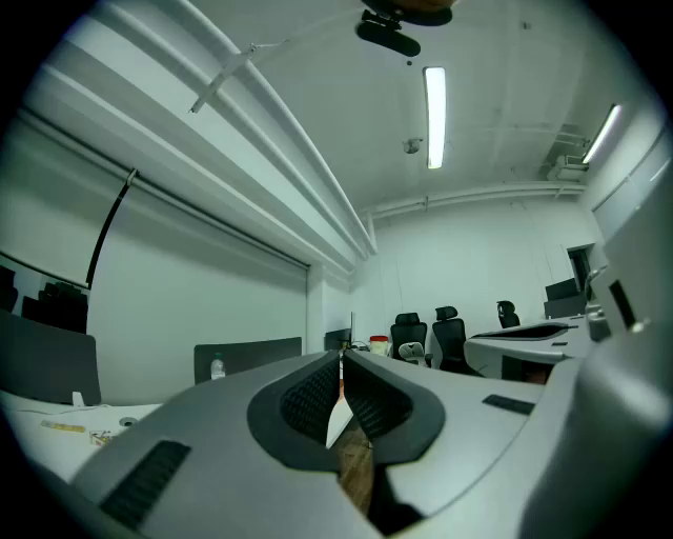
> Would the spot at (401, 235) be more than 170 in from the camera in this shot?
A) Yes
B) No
B) No
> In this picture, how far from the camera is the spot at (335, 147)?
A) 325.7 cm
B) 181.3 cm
B) 181.3 cm
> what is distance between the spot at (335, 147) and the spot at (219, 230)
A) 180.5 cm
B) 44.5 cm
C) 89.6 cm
A) 180.5 cm
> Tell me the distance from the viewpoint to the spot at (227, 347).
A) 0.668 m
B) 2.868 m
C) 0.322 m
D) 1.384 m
A) 0.668 m
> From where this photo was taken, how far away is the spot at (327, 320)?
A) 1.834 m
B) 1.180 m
A) 1.834 m
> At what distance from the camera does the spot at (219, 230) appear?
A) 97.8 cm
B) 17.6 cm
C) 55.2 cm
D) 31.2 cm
A) 97.8 cm
